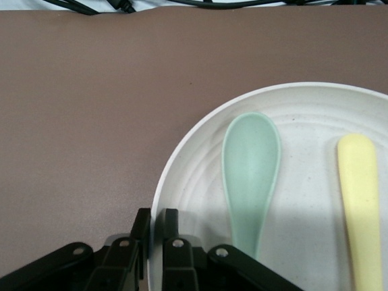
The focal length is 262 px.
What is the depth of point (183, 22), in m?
0.24
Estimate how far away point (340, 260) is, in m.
0.16
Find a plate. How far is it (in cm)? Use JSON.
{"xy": [307, 109], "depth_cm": 18.0}
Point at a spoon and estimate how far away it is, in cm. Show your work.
Position in the image: (251, 167)
Edge pixels: (223, 185), (275, 185)
Size in pixels = 275 - 223 = 52 px
Actual size: about 3.3 cm
Depth = focal length * actual size / size in pixels = 262 * 3.3 / 52 = 16.6 cm
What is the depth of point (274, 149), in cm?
17.6
